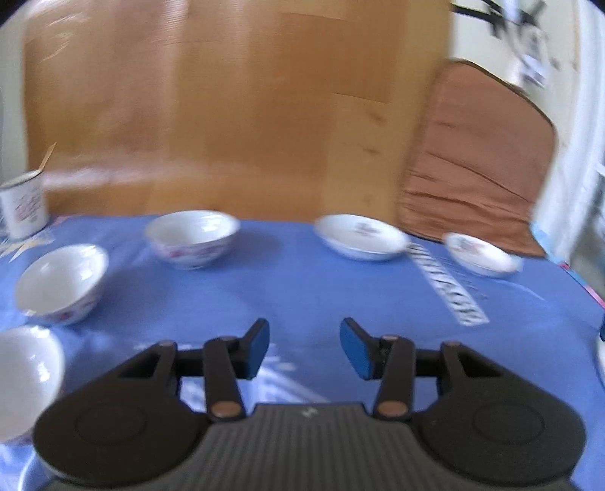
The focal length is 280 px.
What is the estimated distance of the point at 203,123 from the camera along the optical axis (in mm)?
364

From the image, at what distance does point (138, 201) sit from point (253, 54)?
0.28 metres

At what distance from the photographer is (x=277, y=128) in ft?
1.26

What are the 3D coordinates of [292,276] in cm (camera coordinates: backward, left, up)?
(-27.5, 1.7, -1.7)

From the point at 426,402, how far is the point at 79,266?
29.6 cm

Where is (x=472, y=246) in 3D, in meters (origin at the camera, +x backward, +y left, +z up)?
(-0.390, -0.256, 0.021)

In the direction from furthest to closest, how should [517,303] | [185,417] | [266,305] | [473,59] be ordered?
1. [473,59]
2. [517,303]
3. [266,305]
4. [185,417]

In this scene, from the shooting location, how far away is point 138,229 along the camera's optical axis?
1.047ft

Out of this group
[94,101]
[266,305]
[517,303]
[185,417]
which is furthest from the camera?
[94,101]

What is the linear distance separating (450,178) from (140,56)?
548mm

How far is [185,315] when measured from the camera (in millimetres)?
207

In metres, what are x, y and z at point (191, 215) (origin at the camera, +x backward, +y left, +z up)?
(-0.289, 0.130, 0.048)

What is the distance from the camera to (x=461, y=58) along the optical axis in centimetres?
32.8

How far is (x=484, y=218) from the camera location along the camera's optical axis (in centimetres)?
47.2

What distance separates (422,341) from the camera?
21.4 cm

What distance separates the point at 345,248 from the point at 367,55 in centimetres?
29.5

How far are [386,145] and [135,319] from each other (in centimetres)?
41.6

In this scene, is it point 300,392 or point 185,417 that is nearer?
point 185,417

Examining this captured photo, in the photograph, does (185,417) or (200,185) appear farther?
(200,185)

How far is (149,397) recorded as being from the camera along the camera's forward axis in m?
0.06

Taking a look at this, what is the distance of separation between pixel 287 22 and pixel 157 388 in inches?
17.23

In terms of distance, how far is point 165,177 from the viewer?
0.39m

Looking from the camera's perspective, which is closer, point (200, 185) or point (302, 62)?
point (302, 62)
